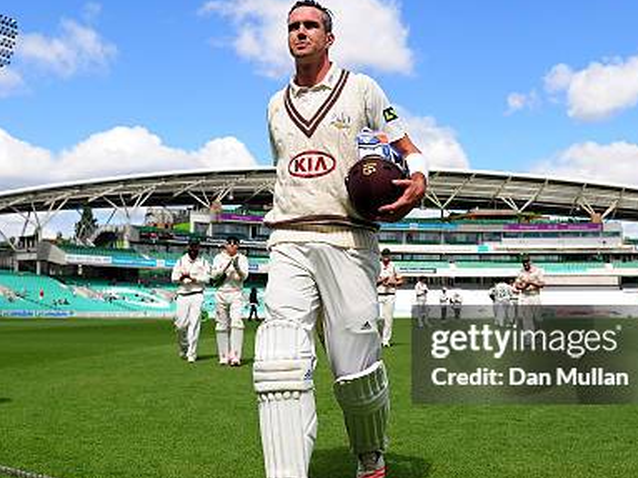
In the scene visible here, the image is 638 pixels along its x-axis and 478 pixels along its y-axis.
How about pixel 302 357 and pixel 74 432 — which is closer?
pixel 302 357

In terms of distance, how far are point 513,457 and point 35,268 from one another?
72.4 metres

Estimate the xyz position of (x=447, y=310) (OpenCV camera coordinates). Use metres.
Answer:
(7.58, 4.23, 41.72)

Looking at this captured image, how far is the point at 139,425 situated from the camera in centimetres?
622

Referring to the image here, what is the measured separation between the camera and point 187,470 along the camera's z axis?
4461mm

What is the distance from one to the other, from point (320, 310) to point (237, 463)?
153 centimetres

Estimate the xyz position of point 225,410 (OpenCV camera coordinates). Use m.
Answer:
(-0.94, 1.73, 7.11)

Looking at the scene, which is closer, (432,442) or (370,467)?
(370,467)

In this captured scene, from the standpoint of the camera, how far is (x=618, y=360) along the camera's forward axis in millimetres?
10096

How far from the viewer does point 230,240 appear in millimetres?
12948

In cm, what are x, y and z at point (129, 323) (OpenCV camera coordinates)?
(-969, 434, 3605)

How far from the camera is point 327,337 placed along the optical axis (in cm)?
377

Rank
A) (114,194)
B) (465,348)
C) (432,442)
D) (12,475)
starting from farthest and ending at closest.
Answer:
(114,194) > (465,348) > (432,442) > (12,475)

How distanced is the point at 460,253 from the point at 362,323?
7719cm

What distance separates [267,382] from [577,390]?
19.0ft

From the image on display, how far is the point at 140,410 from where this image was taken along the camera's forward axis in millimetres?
7119

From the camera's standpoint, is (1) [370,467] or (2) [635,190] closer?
(1) [370,467]

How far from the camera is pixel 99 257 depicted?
225ft

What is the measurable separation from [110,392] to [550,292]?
67.7 meters

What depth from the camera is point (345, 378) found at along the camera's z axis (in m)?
3.73

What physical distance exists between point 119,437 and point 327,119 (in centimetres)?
331

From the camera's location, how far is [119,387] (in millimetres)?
9141

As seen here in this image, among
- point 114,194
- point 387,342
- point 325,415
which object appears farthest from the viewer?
point 114,194
